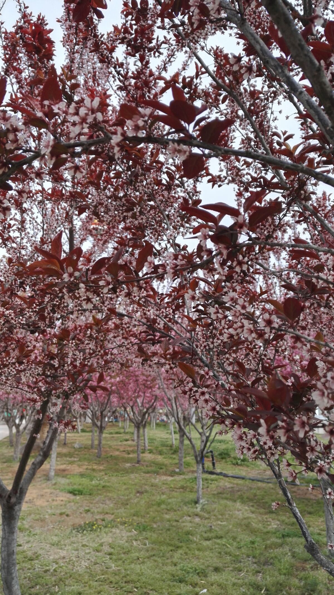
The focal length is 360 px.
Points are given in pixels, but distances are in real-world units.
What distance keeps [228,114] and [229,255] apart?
1.93m

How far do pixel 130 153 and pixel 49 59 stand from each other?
179 centimetres

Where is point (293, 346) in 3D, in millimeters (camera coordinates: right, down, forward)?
(768, 295, 2176)

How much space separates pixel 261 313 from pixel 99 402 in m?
12.8

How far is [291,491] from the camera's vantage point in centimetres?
835

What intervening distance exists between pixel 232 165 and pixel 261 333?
203 centimetres

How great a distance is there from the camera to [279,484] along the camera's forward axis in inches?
63.2

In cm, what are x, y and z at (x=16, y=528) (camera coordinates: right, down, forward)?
(-147, 225, 351)

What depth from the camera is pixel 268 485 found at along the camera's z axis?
8.55 m

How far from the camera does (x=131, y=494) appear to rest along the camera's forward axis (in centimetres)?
795

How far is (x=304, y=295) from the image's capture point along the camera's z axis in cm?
136

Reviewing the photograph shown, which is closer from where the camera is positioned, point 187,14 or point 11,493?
point 187,14

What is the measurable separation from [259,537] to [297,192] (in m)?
5.91

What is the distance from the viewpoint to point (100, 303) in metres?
2.01

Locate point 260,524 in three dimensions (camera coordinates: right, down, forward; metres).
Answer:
(1.60, 3.89, 6.16)

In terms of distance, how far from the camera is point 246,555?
504 centimetres

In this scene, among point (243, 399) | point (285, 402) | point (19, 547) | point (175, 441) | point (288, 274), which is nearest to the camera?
point (285, 402)

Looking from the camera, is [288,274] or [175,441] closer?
[288,274]

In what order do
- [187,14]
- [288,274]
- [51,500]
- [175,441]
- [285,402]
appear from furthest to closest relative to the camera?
[175,441], [51,500], [288,274], [187,14], [285,402]

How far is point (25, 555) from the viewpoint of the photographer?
4996 millimetres

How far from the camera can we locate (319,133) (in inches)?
51.6

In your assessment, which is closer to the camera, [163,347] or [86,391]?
[163,347]

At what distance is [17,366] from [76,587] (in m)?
2.93
